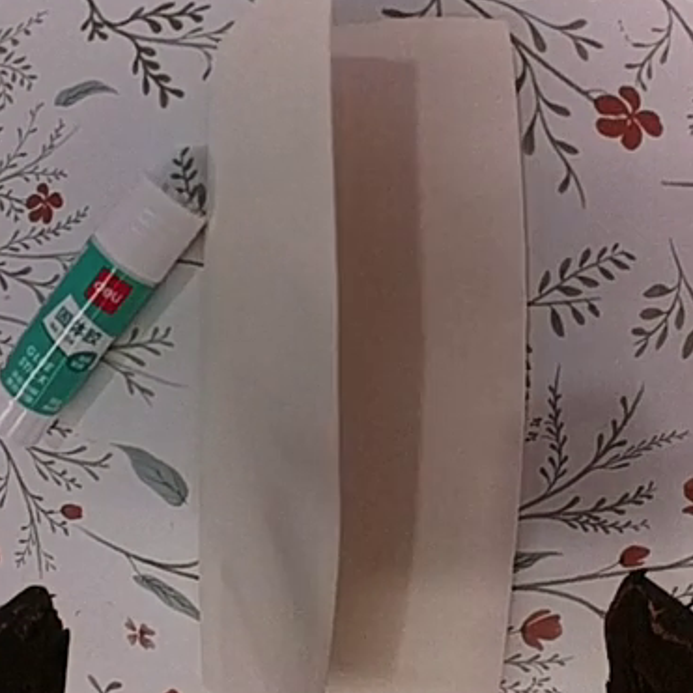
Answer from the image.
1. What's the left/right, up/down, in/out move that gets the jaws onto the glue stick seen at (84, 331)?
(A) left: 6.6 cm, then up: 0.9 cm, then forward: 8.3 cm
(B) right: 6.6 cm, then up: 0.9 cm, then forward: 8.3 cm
A
